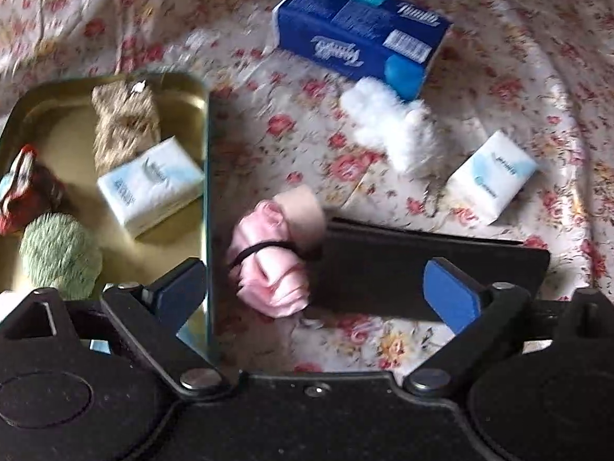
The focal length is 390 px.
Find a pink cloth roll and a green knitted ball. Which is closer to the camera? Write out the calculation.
Pink cloth roll: at (270, 263), depth ~ 23.4 cm
Green knitted ball: at (60, 253), depth ~ 19.9 cm
Depths: 19.9 < 23.4
Answer: green knitted ball
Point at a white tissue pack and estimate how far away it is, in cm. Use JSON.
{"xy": [152, 185], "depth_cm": 25.7}
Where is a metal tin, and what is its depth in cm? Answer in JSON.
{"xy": [194, 83], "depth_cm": 32.5}
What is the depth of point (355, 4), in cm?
33.7
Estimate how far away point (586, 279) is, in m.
0.242
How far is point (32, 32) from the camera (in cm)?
32.2
